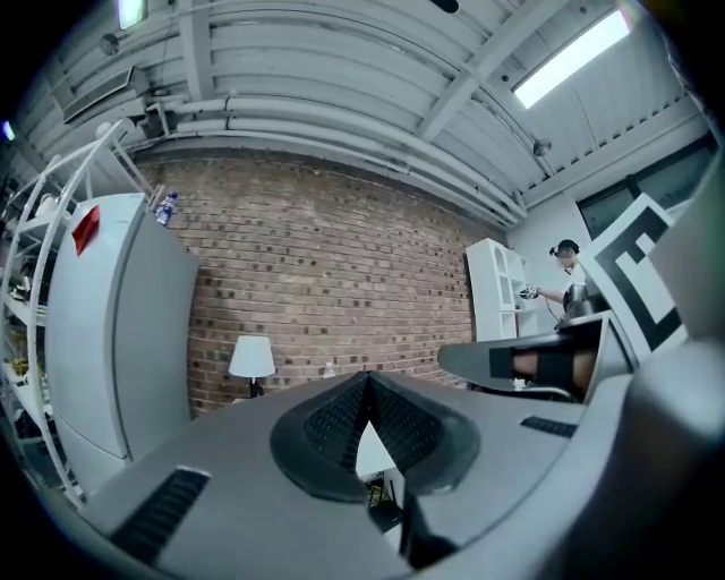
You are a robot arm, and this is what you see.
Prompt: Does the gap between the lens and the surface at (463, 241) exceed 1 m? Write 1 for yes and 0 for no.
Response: 1

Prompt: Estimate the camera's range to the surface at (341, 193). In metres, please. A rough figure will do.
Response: ~1.2 m

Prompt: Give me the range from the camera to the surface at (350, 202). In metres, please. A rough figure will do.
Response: ~1.2 m

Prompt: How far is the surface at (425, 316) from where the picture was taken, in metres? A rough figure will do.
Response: ~1.3 m

